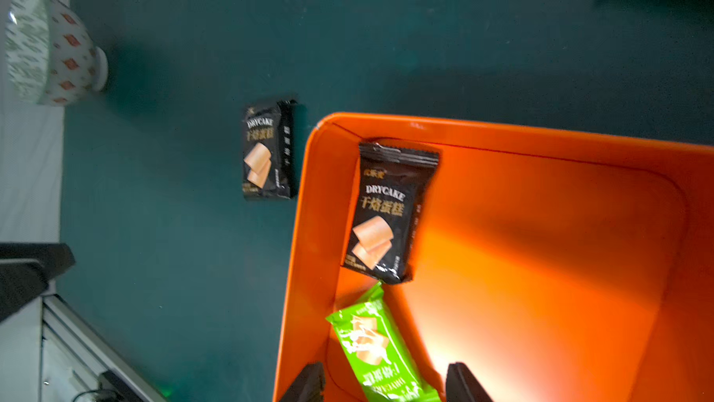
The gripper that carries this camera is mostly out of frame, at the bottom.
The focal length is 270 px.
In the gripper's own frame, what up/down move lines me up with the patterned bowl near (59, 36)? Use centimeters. For the arm to point straight at the patterned bowl near (59, 36), its up/down shift in the gripper's frame is 13.4 centimeters up.
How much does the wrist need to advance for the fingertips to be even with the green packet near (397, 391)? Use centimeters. 5.1 centimeters along the approach axis.
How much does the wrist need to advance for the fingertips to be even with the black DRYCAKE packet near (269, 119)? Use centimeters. 16.2 centimeters along the approach axis.
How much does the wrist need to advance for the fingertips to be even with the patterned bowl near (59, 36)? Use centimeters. 25.7 centimeters along the approach axis.
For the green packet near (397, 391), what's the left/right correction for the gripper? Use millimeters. I'd say 16 millimeters right.
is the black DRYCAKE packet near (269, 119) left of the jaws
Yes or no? Yes
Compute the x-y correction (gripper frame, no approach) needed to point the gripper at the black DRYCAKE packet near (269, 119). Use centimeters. Move the gripper 8.4 centimeters left and 6.9 centimeters up.
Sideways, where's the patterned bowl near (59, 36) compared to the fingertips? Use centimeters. It comes to 32.1 centimeters left.
